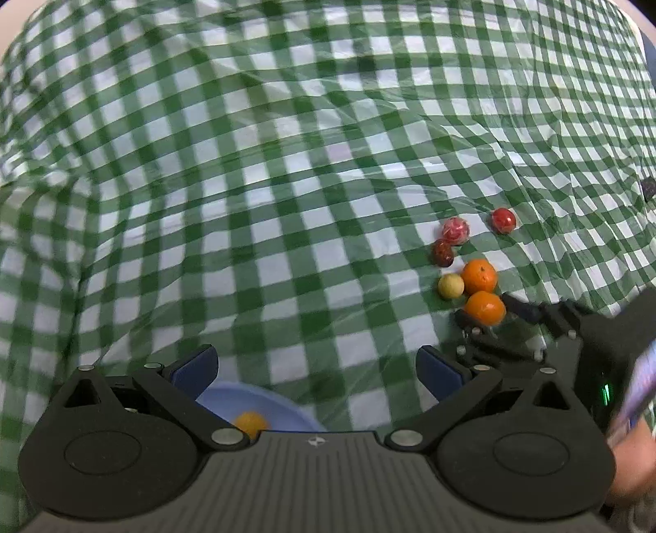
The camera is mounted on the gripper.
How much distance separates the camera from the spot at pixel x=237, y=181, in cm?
40.9 cm
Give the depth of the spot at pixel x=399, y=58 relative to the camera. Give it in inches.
15.1 in
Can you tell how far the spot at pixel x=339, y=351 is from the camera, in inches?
10.3 in
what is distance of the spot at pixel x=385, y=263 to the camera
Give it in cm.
31.2 cm
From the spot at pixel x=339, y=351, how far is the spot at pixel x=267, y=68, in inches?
15.3 in
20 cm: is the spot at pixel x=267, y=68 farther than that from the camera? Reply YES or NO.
YES
